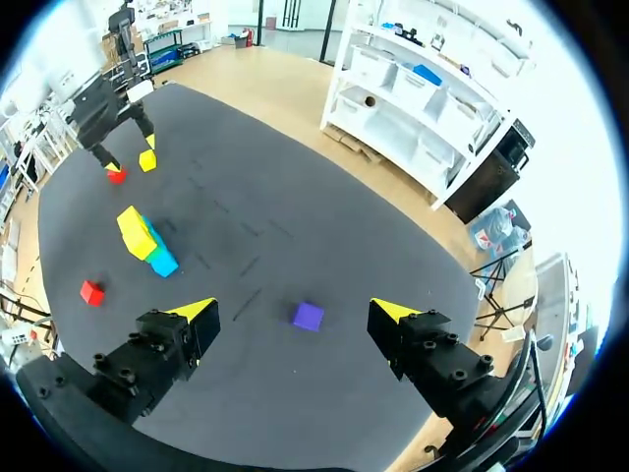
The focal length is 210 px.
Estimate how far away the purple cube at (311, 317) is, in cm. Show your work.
Physical size ≈ 3.5 cm
Edge pixels: (294, 312), (322, 321)
Size in pixels = √((322 − 294)² + (321 − 312)²) = 29 px
Distance = focal length × physical size ÷ size in pixels = 210 × 3.5 ÷ 29 = 25.3 cm
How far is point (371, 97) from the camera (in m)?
1.082
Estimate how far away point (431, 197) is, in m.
1.404
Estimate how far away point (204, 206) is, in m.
0.318
